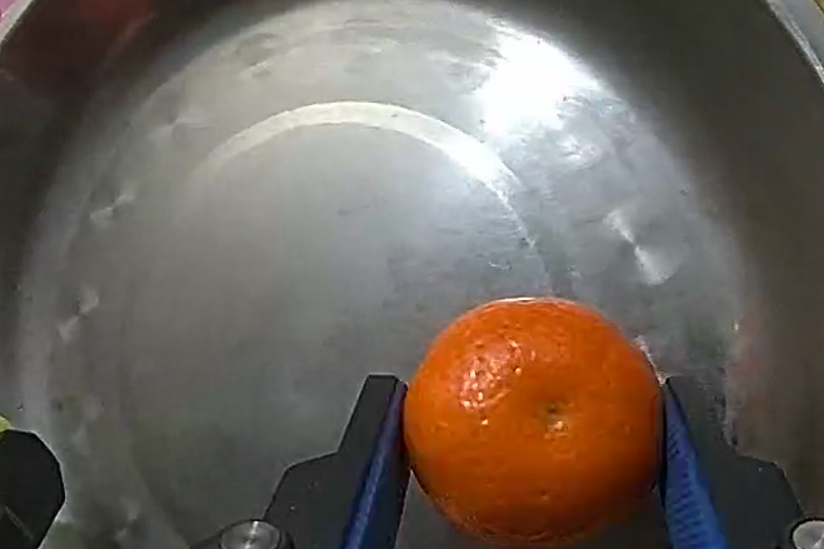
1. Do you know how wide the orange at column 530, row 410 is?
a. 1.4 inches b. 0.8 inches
a
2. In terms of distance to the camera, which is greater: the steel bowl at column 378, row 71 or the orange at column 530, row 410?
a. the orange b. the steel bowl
b
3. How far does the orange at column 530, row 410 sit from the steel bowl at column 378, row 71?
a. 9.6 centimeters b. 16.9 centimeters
a
